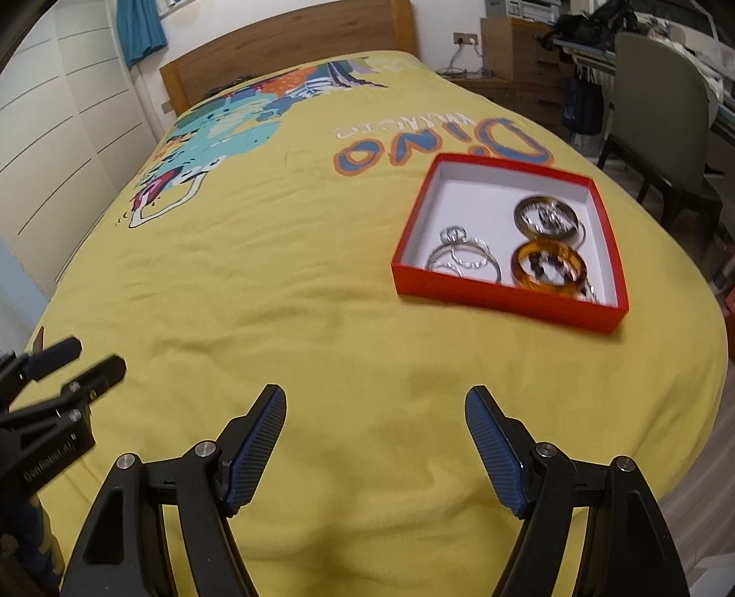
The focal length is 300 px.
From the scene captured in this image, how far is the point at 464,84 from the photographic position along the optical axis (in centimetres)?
126.1

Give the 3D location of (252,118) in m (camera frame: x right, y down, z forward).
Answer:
(-0.416, -0.651, 0.874)

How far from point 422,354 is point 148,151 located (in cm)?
221.1

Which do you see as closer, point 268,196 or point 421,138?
point 268,196

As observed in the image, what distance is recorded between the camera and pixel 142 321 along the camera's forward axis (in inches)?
12.13

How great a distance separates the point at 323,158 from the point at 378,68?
0.999 m

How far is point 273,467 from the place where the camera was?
0.173 metres

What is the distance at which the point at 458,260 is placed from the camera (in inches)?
10.74

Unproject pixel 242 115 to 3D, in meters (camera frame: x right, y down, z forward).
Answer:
(-0.504, -0.740, 0.959)

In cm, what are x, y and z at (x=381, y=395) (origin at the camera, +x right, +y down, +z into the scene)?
(0.9, 6.6, 19.6)

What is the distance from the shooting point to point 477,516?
129 millimetres

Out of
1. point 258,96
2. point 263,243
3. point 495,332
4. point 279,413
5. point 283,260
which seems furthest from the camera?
point 258,96

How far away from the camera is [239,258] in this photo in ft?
1.085

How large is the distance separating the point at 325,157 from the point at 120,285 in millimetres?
412

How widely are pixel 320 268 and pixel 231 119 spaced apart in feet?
3.570

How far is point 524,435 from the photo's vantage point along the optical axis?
0.075 meters

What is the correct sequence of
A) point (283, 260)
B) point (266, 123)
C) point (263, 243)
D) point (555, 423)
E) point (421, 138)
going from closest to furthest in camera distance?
point (555, 423)
point (283, 260)
point (263, 243)
point (421, 138)
point (266, 123)

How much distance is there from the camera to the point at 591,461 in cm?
13.4

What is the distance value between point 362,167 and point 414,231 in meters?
0.193

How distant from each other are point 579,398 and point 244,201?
47.6 centimetres

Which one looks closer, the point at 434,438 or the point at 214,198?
the point at 434,438

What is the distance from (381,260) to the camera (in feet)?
0.944

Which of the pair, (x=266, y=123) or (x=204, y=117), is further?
(x=204, y=117)
